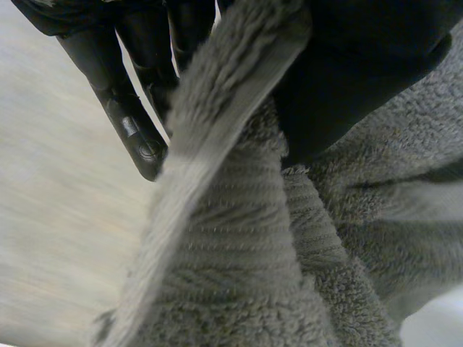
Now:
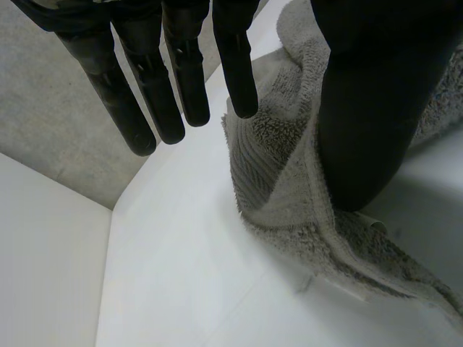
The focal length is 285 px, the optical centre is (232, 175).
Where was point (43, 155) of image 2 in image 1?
[37, 325]
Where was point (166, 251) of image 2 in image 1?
out of view
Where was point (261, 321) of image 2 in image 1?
out of view
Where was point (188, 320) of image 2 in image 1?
out of view
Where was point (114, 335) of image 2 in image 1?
out of view
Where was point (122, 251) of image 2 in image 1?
out of view
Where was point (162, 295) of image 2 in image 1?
out of view
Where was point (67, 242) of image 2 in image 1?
out of view
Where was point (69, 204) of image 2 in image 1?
out of view
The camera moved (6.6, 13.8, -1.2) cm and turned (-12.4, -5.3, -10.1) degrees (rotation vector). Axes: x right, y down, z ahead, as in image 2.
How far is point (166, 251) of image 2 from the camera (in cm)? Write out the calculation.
In image 1: out of view, so can't triangulate
Estimated depth ≈ 32.3 cm
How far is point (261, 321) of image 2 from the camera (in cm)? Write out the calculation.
In image 1: out of view, so can't triangulate
Estimated depth ≈ 16.6 cm
